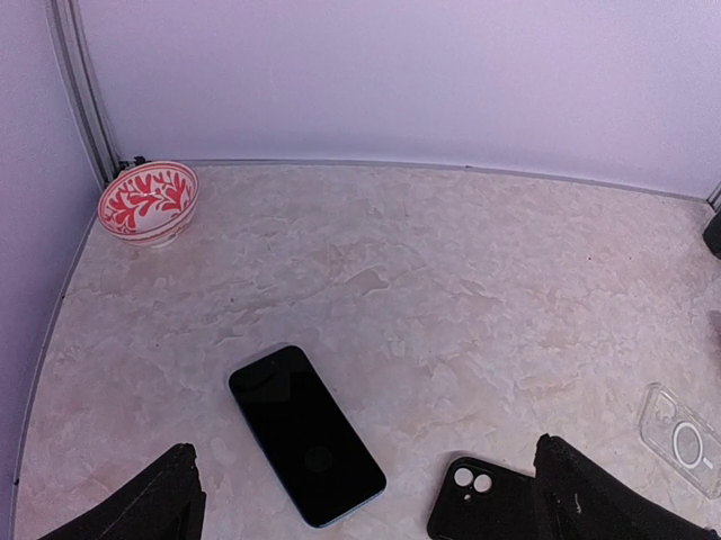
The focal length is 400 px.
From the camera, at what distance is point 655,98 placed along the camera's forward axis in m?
0.47

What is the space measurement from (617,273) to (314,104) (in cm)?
45.6

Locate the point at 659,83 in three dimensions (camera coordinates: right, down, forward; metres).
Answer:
(0.464, -0.292, 0.450)

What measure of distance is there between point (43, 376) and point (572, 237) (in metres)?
0.64

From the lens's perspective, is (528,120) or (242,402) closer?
(242,402)

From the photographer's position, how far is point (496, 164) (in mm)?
577

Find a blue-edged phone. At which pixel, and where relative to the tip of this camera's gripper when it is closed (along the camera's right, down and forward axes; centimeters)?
[305, 434], offset (-4.5, 7.9, 20.0)

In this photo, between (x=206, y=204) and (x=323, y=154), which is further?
(x=323, y=154)

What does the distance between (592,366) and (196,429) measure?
1.271 feet

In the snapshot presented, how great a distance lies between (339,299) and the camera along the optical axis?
15.24 inches

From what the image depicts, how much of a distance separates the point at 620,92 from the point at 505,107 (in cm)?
19.6

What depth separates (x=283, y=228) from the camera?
0.44m

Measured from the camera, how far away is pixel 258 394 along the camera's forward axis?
1.017ft

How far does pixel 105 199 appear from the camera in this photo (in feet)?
1.21

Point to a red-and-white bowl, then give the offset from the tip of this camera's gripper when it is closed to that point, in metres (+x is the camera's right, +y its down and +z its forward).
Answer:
(148, 203), offset (-0.251, -0.130, 0.321)

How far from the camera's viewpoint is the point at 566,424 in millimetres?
323

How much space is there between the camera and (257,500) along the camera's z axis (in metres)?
0.26

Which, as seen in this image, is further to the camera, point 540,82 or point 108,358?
point 540,82

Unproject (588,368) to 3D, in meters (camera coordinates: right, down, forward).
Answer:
(0.237, 0.102, 0.362)
